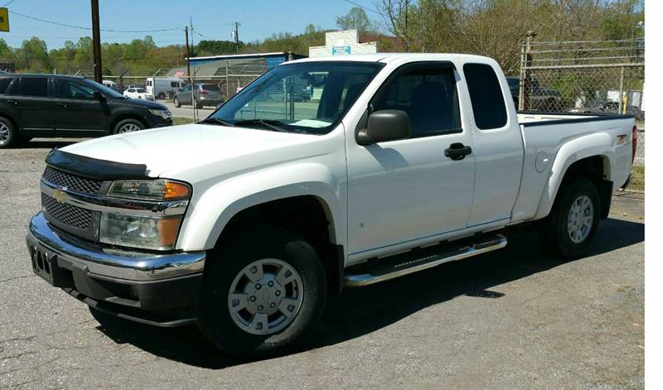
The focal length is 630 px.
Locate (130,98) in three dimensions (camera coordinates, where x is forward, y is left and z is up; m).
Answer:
(15.56, 4.94, 2.36)

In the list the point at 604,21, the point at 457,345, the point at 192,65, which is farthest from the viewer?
the point at 192,65

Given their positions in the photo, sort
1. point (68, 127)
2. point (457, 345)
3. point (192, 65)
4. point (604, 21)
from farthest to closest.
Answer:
point (192, 65), point (604, 21), point (68, 127), point (457, 345)

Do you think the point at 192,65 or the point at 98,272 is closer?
the point at 98,272

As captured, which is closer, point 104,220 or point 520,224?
point 104,220

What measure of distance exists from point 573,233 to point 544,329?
2102mm

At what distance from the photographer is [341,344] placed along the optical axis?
438 centimetres

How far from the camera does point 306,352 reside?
424 centimetres

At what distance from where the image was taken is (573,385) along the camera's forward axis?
3.84 meters

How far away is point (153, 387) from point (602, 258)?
4.88m

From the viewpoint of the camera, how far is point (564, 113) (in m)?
7.64

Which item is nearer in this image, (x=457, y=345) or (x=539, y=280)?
(x=457, y=345)

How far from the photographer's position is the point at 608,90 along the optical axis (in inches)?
586

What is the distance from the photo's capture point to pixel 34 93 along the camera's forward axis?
1455 centimetres

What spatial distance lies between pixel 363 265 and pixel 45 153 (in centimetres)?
1153

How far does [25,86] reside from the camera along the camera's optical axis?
14516 millimetres

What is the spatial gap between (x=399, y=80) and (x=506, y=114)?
1240 mm

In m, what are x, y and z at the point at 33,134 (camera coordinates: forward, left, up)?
(14.61, 6.88, 1.40)

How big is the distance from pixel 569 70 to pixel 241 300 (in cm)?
1200

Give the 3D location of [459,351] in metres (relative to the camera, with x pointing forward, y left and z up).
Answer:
(4.29, -0.87, -1.06)

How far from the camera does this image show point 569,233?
6453 millimetres

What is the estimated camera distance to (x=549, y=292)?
5.55m

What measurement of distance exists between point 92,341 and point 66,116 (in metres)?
11.6
